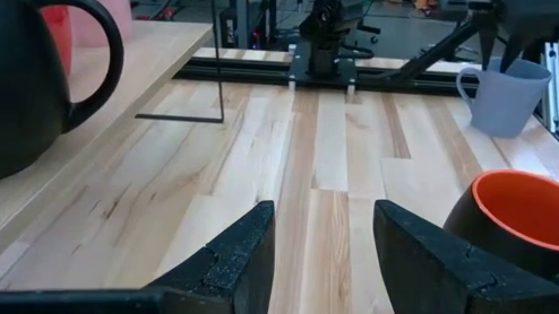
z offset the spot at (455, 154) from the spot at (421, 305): 16.5 in
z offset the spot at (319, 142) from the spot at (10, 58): 13.4 in
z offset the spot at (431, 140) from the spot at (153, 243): 6.5 in
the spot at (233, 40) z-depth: 93.2 in
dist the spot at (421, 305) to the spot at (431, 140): 19.4 in
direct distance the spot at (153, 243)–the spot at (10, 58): 8.9 in
